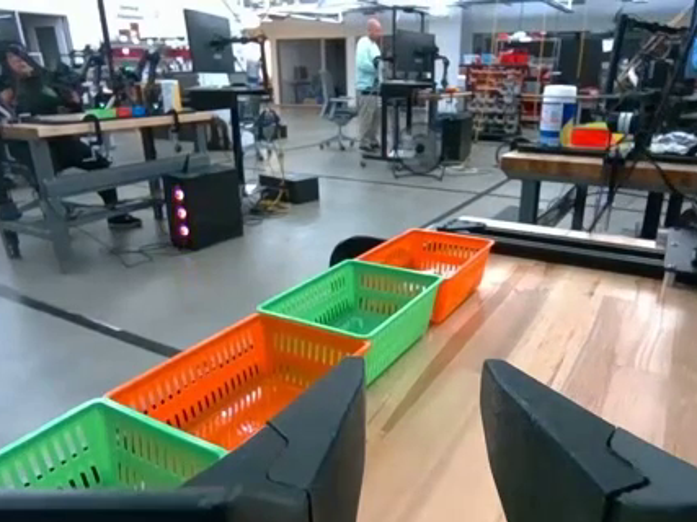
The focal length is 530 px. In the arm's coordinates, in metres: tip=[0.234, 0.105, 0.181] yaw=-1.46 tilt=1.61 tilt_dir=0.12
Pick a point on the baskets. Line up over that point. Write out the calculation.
Baskets: at (346, 302)
Going straight down, the gripper lands: below the image
Error right in the image ~ -0.051 m
Error up in the image ~ 0.430 m
Image right, in the arm's axes = (cos(yaw), sin(yaw)) = (cos(-1.46), sin(-1.46)) = (0.111, -0.994)
Image up, in the arm's axes = (-sin(yaw), cos(yaw)) = (0.994, 0.111)
Move = error right * image right + error up * image up = -0.051 * (0.111, -0.994) + 0.430 * (0.994, 0.111) = (0.422, 0.098) m
Goal = tip + move = (0.234, 0.105) + (0.422, 0.098) = (0.656, 0.203) m
Length of the move = sqrt(0.422**2 + 0.098**2) = 0.433 m
Lined up before the move (within 0.02 m)? 0.433 >= 0.02, so no
